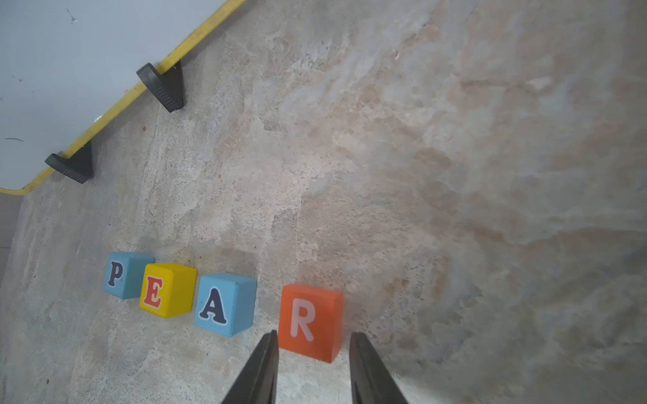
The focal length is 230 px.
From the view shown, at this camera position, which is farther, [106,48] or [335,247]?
[106,48]

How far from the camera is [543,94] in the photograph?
10.0 cm

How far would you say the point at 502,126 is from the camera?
10.5cm

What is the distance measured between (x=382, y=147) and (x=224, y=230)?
0.119 m

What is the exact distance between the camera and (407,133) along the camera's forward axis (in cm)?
12.1

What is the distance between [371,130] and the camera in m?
0.129

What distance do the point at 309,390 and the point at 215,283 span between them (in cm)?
7.8

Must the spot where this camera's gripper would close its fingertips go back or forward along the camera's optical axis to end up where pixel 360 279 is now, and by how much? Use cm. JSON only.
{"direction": "forward", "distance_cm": 2.7}

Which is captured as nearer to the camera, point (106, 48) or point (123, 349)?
point (106, 48)

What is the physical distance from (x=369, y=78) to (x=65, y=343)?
36.5 centimetres

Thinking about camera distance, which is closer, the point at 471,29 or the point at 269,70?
the point at 471,29

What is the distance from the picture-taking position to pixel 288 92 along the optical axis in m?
0.155

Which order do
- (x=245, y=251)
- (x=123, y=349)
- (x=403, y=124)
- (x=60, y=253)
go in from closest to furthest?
(x=403, y=124) < (x=245, y=251) < (x=123, y=349) < (x=60, y=253)

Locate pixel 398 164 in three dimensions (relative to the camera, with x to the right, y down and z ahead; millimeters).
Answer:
(46, -25, 121)

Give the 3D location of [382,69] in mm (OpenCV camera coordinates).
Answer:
(40, -78, 131)

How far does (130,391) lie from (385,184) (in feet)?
0.821

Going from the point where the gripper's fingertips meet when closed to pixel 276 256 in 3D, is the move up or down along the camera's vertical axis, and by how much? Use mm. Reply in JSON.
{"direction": "up", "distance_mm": 25}

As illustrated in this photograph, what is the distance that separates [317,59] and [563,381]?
191 mm

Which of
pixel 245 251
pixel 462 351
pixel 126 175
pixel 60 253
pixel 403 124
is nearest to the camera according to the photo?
pixel 462 351

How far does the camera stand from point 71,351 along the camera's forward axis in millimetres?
227

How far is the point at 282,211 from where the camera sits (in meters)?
0.147

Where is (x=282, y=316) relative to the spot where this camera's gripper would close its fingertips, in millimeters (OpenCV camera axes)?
(-16, -1, 22)

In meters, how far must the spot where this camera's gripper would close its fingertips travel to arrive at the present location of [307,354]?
0.019

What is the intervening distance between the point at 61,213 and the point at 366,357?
14.71 inches

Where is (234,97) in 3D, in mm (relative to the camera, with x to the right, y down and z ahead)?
(-61, -84, 176)

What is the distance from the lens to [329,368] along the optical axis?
12.3cm

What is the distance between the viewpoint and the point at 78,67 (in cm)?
16.8
